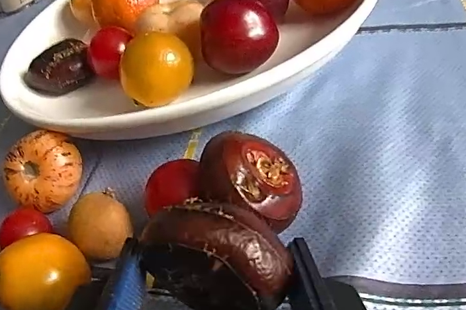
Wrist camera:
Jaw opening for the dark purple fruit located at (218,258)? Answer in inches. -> Roughly 1.7 in.
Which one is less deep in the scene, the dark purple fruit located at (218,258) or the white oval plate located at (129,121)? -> The dark purple fruit.
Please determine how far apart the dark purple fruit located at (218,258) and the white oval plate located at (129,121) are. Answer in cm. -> Roughly 7.9 cm.
